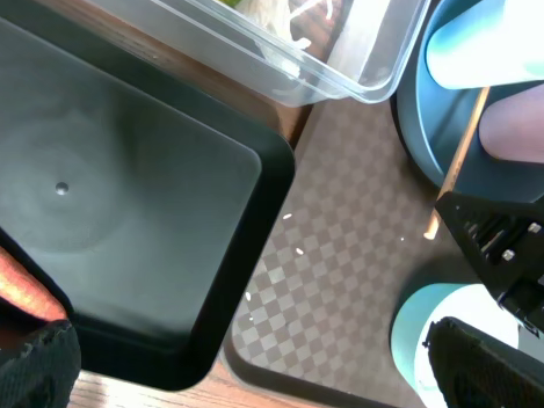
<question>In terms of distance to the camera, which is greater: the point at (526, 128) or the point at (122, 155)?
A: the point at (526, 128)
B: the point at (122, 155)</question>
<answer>A</answer>
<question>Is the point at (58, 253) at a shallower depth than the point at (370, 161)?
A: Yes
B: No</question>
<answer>A</answer>
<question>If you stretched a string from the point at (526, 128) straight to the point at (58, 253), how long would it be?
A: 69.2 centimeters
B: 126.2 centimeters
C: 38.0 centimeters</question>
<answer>C</answer>
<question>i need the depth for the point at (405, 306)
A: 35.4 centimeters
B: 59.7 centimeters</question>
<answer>A</answer>
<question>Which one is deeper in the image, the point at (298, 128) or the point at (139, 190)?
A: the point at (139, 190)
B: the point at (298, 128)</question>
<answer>B</answer>
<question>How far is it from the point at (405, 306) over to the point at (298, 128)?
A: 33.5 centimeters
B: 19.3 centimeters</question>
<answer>B</answer>
